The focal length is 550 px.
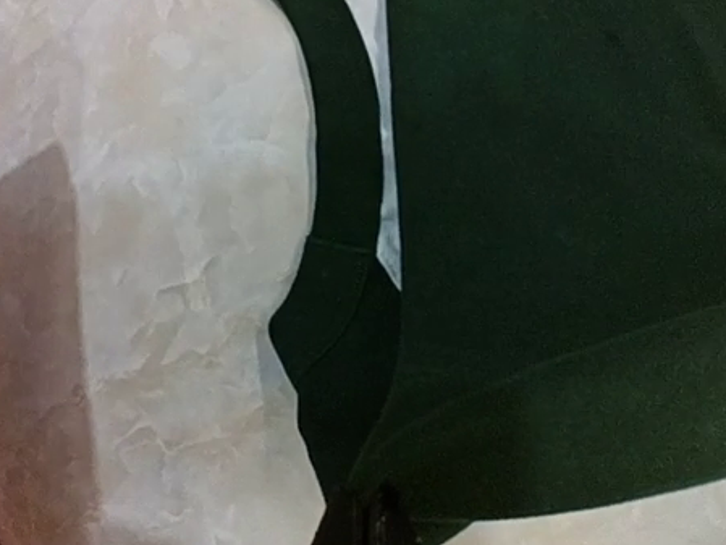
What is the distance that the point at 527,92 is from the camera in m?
0.197

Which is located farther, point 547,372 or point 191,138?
point 191,138

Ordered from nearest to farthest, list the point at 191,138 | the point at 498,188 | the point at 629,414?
the point at 629,414, the point at 498,188, the point at 191,138

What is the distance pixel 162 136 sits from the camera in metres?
0.216

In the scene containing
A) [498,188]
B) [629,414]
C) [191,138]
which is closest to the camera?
[629,414]

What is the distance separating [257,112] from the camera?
21.2 cm

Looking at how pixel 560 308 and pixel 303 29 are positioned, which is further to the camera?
pixel 303 29

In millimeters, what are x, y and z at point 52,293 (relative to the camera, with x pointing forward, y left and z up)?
(212, 133, -11)

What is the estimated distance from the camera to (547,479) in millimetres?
175

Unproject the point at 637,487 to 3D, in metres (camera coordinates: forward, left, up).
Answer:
(0.171, -0.097, -0.079)

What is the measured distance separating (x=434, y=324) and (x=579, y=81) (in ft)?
0.360

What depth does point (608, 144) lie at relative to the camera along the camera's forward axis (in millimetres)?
189

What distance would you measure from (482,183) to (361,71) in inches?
2.61

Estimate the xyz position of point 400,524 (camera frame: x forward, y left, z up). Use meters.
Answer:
(0.080, -0.006, -0.039)

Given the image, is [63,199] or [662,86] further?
[63,199]

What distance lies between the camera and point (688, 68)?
0.188 m

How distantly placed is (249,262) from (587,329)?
0.125 metres

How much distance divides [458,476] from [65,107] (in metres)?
0.230

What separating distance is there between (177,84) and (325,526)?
0.198 m

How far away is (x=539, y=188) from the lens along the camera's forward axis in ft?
0.626

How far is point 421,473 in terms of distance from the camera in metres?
0.180

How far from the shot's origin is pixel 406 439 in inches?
7.23

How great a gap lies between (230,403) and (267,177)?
8.7 centimetres
